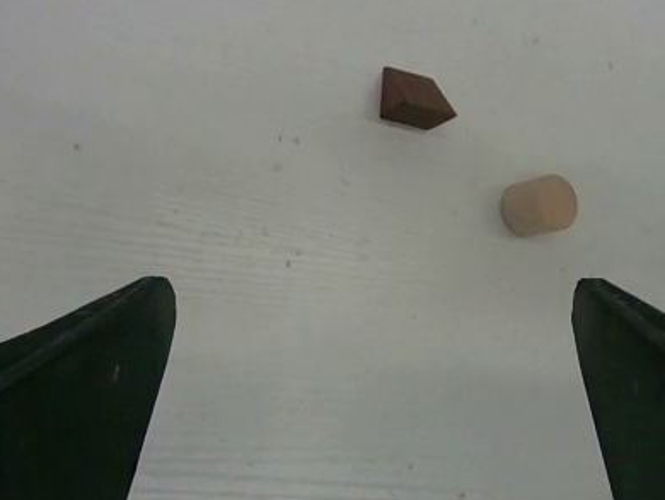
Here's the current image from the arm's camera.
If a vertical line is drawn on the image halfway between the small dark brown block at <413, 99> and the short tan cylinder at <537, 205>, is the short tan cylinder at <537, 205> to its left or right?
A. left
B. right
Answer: B
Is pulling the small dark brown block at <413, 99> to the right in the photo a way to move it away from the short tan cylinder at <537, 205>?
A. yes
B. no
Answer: B
